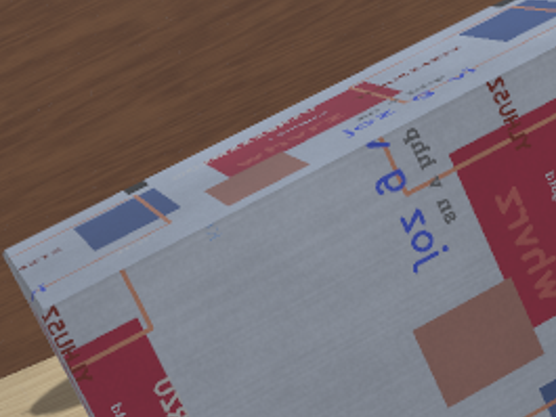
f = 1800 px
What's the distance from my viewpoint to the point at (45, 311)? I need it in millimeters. 308
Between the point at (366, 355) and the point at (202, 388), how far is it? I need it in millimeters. 30
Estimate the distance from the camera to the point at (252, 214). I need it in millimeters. 314
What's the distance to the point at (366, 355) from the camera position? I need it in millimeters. 323
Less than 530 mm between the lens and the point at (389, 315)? yes
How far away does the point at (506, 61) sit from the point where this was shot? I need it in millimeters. 330
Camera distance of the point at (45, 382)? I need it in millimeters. 961
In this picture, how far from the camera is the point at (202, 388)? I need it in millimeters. 316
